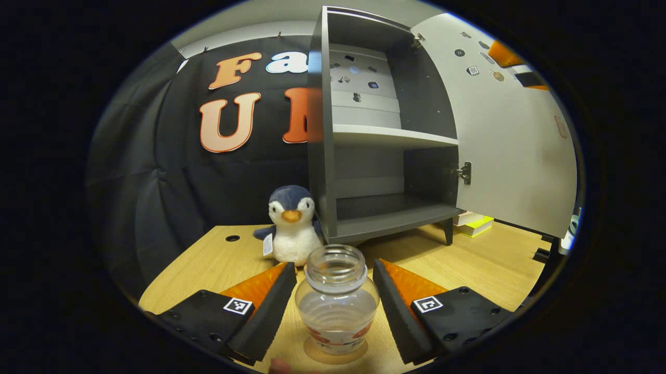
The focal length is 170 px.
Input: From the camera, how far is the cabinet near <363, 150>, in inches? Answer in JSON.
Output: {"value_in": 21.6}
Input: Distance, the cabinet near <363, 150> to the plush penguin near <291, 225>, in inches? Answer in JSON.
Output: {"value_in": 14.6}
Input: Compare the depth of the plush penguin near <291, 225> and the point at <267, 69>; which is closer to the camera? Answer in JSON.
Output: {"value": "plush penguin near <291, 225>"}
